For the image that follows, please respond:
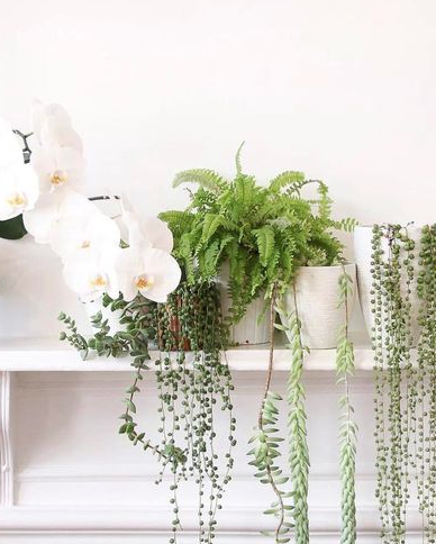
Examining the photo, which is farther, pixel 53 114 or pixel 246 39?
pixel 246 39

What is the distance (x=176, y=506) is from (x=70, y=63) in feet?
2.92

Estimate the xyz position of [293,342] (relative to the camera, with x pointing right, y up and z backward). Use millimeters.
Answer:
(129, -119, -1307)

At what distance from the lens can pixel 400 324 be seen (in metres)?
1.28

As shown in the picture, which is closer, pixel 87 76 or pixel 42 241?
pixel 42 241

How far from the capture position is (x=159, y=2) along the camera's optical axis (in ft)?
5.12

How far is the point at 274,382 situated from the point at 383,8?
77cm

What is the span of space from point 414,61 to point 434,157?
0.20 meters

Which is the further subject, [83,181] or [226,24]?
[226,24]

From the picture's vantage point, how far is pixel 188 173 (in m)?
1.38

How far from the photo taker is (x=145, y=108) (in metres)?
1.56

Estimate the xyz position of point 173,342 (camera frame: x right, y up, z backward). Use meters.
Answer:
(-0.08, -0.12, -1.32)

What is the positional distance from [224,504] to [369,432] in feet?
1.04

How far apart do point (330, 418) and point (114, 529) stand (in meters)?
0.48

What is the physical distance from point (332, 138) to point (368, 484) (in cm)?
69

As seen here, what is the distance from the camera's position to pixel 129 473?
1527mm

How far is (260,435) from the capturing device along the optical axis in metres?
1.31

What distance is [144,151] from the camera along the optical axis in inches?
61.3

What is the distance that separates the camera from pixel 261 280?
129 cm

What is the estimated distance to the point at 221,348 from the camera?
132 cm

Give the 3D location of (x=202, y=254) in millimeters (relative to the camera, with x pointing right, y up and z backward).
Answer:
(-25, 29, -1282)
